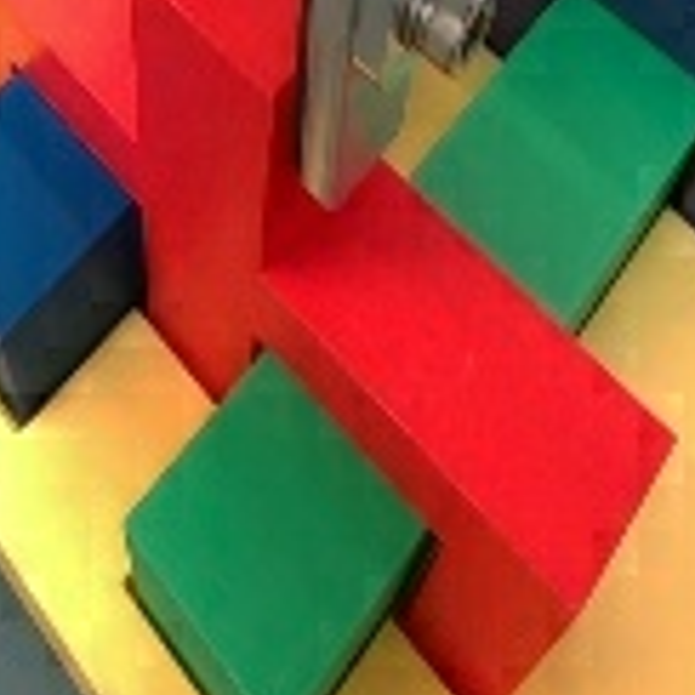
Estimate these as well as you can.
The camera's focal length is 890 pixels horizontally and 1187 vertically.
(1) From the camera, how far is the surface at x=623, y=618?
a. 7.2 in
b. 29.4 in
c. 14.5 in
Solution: a
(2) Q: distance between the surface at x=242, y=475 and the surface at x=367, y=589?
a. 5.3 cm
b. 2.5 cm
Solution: b
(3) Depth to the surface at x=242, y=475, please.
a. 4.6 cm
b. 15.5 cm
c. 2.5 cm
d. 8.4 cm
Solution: b
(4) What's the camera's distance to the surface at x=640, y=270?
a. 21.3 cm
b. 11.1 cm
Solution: a
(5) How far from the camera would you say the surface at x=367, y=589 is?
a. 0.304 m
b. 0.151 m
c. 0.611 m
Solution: b
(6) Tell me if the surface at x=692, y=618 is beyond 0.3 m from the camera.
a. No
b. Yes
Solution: a
